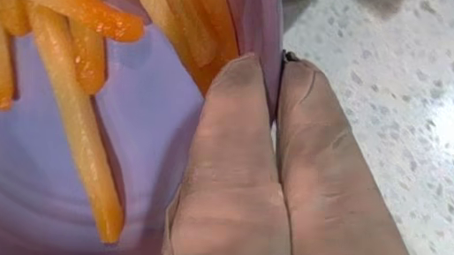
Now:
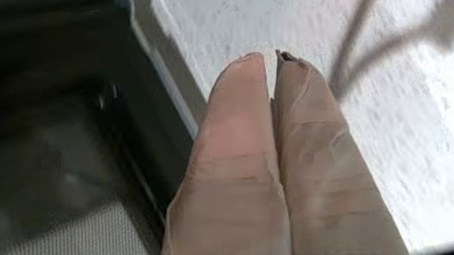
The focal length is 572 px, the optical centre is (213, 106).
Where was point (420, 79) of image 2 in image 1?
out of view
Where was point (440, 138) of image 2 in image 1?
out of view
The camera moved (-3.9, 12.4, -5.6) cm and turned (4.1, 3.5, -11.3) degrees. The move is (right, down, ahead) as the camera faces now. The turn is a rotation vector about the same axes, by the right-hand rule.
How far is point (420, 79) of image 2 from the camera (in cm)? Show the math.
In image 1: out of view, so can't triangulate
Depth by eye ~ 28.1 cm
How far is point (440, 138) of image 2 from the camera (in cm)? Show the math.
In image 1: out of view, so can't triangulate
Depth by eye ~ 28.4 cm
